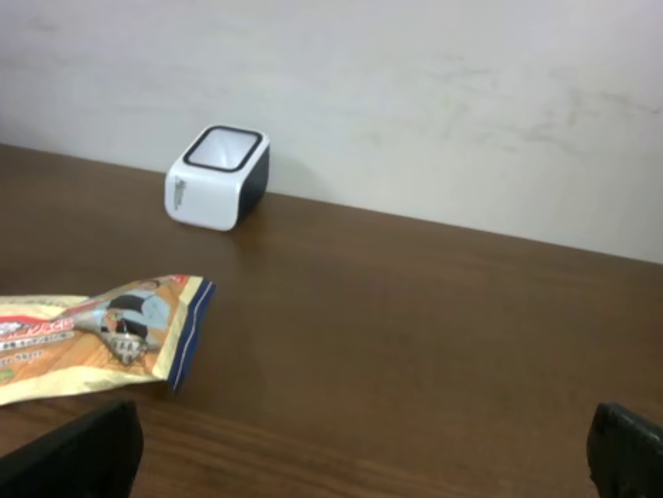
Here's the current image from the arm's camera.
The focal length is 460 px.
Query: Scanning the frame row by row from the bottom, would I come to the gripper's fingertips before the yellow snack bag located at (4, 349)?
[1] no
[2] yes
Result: 2
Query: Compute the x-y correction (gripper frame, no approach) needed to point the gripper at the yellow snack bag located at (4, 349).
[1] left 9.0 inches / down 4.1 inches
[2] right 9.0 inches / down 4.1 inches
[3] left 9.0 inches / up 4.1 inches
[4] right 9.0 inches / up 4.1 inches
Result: 1
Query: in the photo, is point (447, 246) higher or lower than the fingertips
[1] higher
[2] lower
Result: 1
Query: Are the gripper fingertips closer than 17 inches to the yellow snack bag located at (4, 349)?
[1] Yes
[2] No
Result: 1
